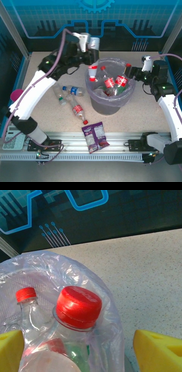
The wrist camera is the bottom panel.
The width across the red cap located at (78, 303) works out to 2.9cm.
